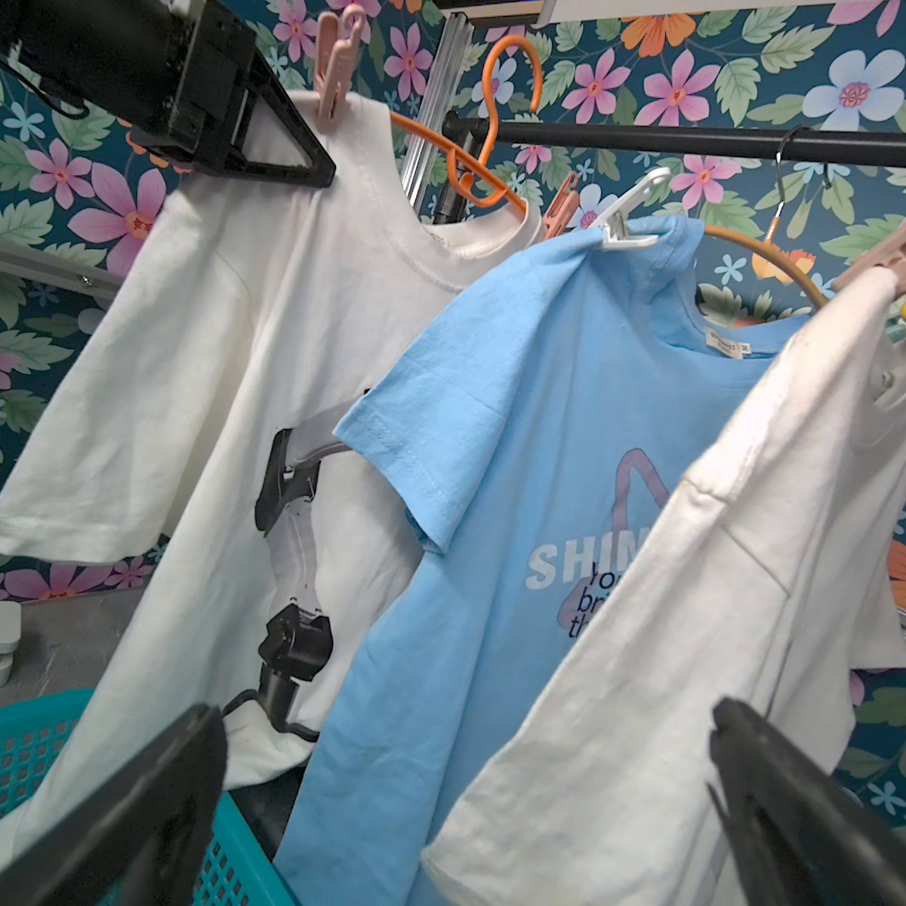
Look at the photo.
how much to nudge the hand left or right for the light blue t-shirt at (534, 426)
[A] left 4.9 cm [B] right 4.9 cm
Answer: B
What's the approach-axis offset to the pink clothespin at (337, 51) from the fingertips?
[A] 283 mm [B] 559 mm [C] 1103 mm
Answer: A
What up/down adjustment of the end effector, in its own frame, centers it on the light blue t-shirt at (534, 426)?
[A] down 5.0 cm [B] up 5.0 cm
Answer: A
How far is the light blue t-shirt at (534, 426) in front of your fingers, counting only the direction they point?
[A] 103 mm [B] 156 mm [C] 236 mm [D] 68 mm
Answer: C
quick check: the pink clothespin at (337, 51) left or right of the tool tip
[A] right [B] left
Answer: B
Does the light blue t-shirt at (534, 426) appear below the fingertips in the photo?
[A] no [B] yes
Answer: A
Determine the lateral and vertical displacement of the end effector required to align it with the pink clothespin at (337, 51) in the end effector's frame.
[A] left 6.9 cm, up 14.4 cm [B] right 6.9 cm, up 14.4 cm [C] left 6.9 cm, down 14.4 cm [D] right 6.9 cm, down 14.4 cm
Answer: A
